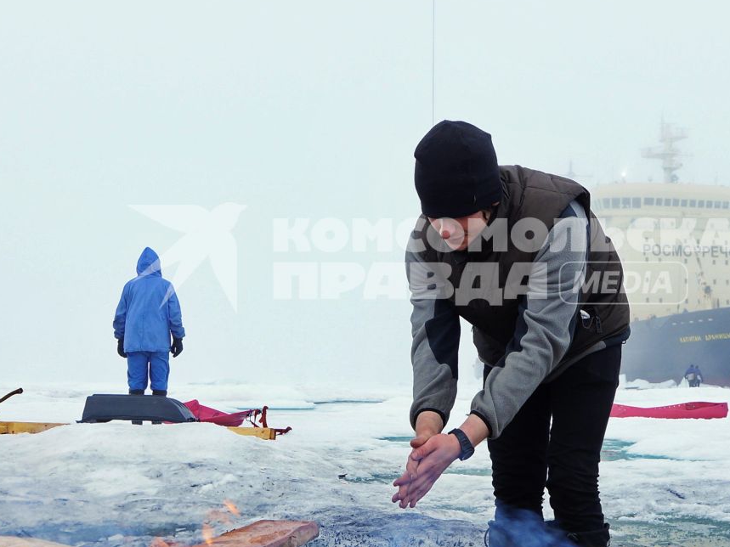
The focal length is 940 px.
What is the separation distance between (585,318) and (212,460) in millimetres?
4866

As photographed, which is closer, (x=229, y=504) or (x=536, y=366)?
(x=536, y=366)

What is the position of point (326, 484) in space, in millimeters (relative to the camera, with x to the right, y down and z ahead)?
(-260, 1513, 6793)

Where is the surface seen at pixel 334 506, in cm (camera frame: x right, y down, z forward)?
(-17, 140, 570)

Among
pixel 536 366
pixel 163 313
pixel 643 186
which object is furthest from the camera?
pixel 643 186

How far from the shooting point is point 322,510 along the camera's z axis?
5521mm

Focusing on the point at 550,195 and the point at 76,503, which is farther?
the point at 76,503

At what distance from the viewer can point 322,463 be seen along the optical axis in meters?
8.01

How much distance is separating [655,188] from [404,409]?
2418 centimetres

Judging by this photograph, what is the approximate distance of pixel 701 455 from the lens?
956 cm

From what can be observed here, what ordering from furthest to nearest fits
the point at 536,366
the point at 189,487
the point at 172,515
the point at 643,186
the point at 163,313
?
the point at 643,186, the point at 163,313, the point at 189,487, the point at 172,515, the point at 536,366

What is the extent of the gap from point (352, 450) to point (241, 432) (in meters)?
1.48

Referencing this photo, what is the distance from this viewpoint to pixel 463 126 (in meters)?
2.66

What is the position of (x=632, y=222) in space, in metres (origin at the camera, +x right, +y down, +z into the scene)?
(11.60, -2.21, 39.68)

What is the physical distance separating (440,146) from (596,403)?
996 mm

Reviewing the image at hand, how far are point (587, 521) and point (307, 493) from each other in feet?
11.8

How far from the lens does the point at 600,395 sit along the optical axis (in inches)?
117

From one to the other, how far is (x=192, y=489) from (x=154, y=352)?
480cm

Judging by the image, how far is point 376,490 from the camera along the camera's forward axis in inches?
265

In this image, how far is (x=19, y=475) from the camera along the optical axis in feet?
23.0

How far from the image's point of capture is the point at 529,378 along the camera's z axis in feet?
8.85

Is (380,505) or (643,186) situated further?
(643,186)

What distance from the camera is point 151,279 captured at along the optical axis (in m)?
10.9
